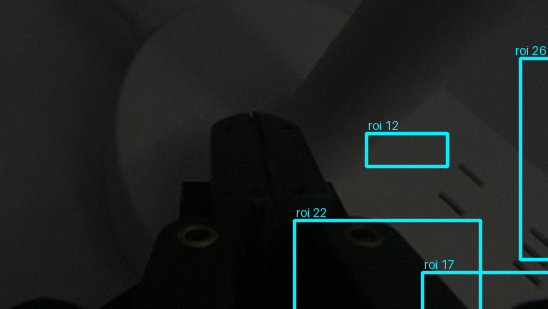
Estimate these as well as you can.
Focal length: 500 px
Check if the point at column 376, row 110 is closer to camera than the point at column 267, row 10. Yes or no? yes
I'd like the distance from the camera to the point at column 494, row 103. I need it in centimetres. 20.9 centimetres
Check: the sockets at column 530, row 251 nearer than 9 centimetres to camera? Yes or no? no
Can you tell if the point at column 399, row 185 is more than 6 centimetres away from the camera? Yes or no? yes
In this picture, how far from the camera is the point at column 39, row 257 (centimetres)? 12.0 centimetres
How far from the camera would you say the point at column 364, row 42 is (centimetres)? 9.1 centimetres
